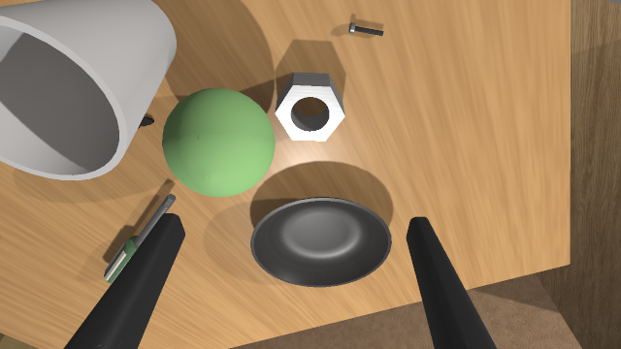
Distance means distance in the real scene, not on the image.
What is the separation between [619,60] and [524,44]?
3.737ft

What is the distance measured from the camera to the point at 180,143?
0.171 metres

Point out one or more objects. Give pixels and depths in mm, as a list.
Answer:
- screwdriver (135, 242): 294 mm
- bowl (320, 241): 309 mm
- cup (62, 97): 162 mm
- ball (218, 142): 169 mm
- nut (310, 123): 219 mm
- bolt (364, 30): 188 mm

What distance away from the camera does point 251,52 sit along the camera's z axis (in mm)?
199

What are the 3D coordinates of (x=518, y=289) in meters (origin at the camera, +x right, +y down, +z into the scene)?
(0.349, 0.193, 0.544)

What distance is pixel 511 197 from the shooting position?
10.97 inches

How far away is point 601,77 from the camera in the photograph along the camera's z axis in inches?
39.46

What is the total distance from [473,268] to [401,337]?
0.987 ft

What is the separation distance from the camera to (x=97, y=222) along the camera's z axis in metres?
0.295

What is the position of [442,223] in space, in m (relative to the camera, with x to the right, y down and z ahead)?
(0.122, 0.045, 0.299)

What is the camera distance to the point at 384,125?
0.763ft

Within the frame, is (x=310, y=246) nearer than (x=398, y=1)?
No

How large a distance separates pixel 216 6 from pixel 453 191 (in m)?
0.225

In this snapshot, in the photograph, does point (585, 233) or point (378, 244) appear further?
point (585, 233)

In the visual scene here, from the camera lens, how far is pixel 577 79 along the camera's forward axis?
100.6cm

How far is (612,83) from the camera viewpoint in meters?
1.017

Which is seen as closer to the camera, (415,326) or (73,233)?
(73,233)

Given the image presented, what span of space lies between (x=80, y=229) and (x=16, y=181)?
0.208 feet
